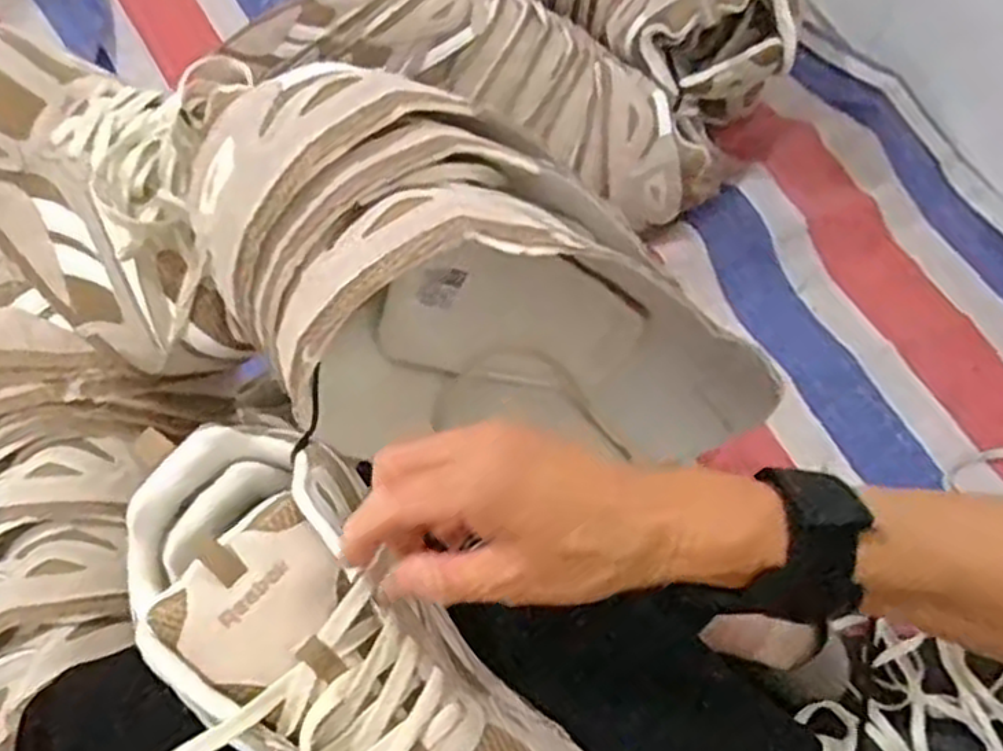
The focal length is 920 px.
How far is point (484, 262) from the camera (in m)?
0.386
